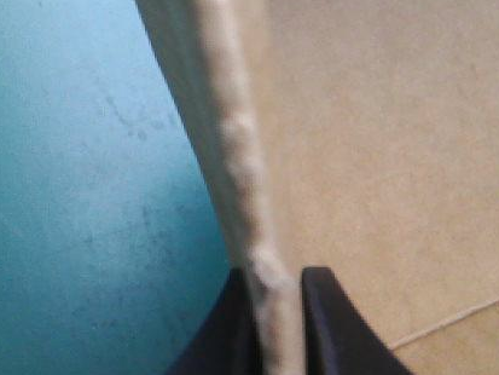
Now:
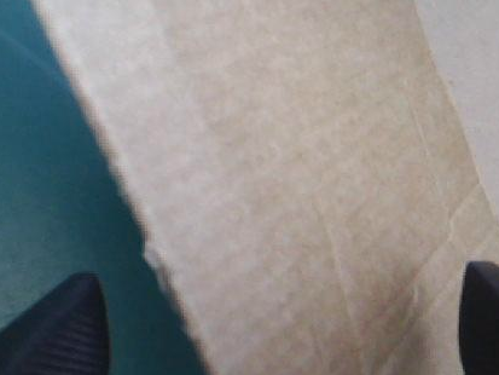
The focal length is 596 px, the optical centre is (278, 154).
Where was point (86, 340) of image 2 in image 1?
on the gripper
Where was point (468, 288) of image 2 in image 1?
on the gripper
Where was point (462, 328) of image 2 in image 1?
on the gripper
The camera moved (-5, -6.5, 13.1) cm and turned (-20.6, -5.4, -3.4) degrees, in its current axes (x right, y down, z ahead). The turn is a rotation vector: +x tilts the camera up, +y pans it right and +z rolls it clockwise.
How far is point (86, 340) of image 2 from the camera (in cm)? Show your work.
Same point in image 1: it moves with the camera, so can't triangulate
Estimated depth ≈ 10.7 cm
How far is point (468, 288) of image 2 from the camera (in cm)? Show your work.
Same point in image 1: it moves with the camera, so can't triangulate
Estimated depth ≈ 11.4 cm
